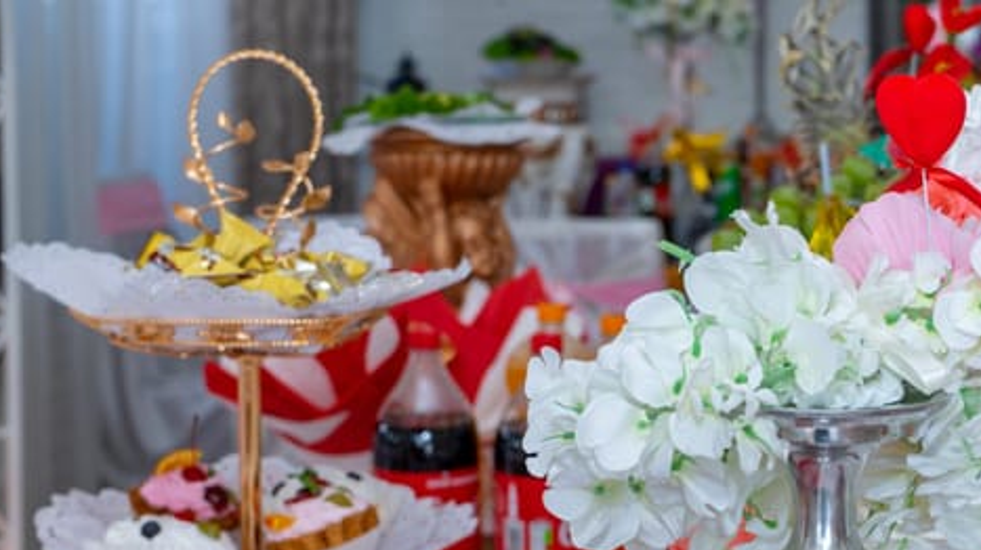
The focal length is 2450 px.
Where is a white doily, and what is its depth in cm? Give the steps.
Location: (194, 294)
Edge pixels: (5, 261), (463, 278)
Span in pixels = sqrt((463 - 5)^2 + (278 - 261)^2) = 458 px
True span ≈ 31.5 cm
Distance = focal length * true span / span in pixels = 2450 * 31.5 / 458 = 168.5 cm
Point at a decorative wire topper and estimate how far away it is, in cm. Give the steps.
Location: (240, 236)
Edge pixels: (223, 57), (284, 303)
Span in pixels = sqrt((284 - 223)^2 + (303 - 57)^2) = 253 px
True span ≈ 17.4 cm
Distance = focal length * true span / span in pixels = 2450 * 17.4 / 253 = 168.5 cm
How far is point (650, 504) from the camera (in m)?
1.212
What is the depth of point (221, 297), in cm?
163.3
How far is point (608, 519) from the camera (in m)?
1.214
